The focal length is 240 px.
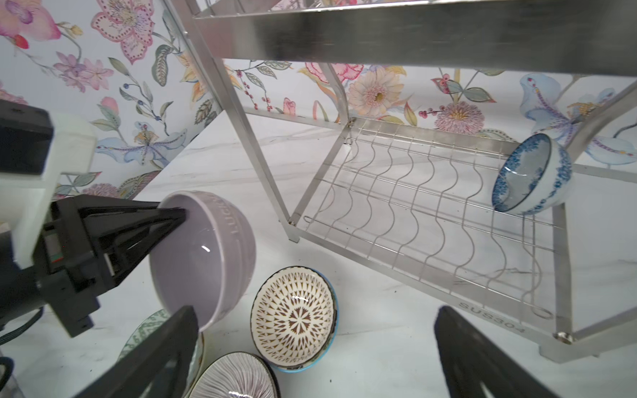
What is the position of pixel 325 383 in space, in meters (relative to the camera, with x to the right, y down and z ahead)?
(0.009, 0.231, 0.344)

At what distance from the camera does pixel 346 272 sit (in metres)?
0.421

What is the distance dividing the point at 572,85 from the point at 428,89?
0.221m

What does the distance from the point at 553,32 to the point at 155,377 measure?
7.51 inches

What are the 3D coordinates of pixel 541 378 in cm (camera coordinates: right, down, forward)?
(26.3, 19.7, 30.6)

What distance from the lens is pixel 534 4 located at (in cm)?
9.7

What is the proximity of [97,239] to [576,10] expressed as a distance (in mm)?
299

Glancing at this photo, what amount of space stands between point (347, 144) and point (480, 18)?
1.562 feet

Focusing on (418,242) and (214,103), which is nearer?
(418,242)

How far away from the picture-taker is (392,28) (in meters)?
0.127

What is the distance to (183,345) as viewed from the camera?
0.088 meters

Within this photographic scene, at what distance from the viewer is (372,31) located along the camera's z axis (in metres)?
0.132

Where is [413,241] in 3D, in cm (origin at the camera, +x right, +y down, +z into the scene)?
(16.3, 6.6, 42.5)

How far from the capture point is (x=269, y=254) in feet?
1.532

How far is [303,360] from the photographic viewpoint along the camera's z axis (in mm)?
305

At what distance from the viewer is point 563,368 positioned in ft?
1.008

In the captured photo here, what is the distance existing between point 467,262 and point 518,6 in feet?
1.188

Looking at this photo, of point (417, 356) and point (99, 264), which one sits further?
point (417, 356)

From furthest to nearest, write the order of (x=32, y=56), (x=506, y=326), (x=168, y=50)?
(x=168, y=50)
(x=32, y=56)
(x=506, y=326)

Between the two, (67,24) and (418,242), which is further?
(67,24)

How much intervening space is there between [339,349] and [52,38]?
0.774 meters

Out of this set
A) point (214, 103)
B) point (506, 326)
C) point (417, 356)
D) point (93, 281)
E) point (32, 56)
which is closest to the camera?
point (93, 281)

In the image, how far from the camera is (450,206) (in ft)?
1.459
